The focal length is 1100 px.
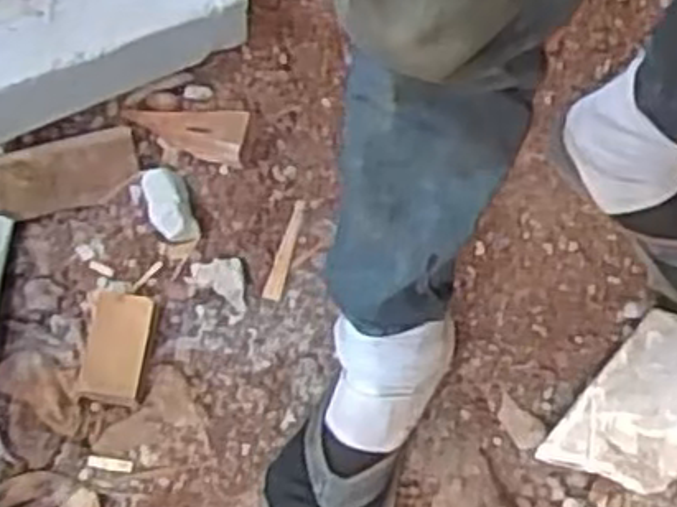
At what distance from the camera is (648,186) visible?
95.5 cm

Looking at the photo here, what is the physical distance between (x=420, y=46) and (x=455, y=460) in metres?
0.478

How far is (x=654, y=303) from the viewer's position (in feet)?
3.364

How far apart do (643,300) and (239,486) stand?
41.4 centimetres

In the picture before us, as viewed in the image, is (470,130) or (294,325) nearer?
(470,130)

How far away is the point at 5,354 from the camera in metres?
0.999

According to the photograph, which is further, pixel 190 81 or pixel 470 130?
pixel 190 81

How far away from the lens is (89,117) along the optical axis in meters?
1.083

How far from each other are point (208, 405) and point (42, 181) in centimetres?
26.1

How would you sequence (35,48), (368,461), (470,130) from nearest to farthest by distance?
(470,130)
(368,461)
(35,48)

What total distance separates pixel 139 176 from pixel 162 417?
0.761ft

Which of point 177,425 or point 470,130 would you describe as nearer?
point 470,130

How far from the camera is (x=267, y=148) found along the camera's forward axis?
1.073 m

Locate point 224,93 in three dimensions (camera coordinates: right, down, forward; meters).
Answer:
(-0.111, -0.157, 1.096)

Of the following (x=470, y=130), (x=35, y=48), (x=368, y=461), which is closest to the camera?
(x=470, y=130)

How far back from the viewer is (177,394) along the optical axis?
981 millimetres

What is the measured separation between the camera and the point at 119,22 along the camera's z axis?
40.79 inches

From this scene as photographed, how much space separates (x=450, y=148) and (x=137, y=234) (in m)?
0.417

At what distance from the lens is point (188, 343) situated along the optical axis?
100.7cm

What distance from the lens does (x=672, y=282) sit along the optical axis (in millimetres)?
1012

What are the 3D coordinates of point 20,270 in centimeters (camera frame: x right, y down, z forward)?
(-29.2, 1.7, 102.3)

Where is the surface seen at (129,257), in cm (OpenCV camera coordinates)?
(-19.4, 0.4, 103.1)

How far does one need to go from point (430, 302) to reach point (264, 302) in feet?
0.789
